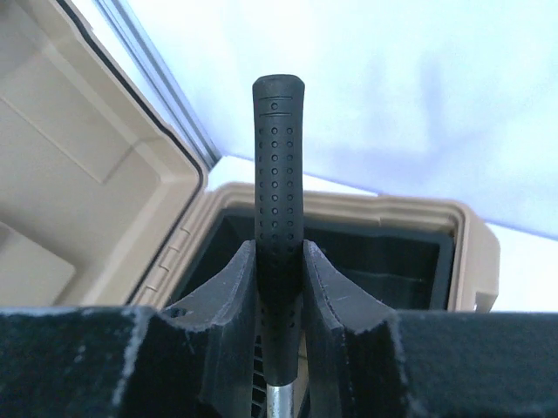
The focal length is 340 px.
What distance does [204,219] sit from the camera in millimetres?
320

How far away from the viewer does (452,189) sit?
1.321 feet

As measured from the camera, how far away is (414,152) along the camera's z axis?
0.390m

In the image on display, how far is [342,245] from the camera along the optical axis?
27.9cm

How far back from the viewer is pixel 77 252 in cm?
26.7

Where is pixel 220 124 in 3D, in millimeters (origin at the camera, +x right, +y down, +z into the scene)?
(-107, -147, 580)

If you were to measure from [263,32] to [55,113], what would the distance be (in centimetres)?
22.7

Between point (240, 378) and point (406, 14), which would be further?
point (406, 14)

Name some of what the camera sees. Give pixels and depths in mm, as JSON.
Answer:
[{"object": "hammer", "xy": [279, 174], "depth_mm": 128}]

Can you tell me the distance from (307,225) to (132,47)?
0.404 metres

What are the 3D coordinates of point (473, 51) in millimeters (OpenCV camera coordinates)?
(153, -128, 271)

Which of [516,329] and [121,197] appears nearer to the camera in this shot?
[516,329]

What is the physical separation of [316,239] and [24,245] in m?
0.208

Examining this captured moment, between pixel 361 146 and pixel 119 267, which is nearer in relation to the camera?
pixel 119 267

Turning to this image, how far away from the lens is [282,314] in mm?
138

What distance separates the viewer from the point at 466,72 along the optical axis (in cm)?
28.7

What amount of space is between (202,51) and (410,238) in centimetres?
36.8

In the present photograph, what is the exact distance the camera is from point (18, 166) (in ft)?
0.752
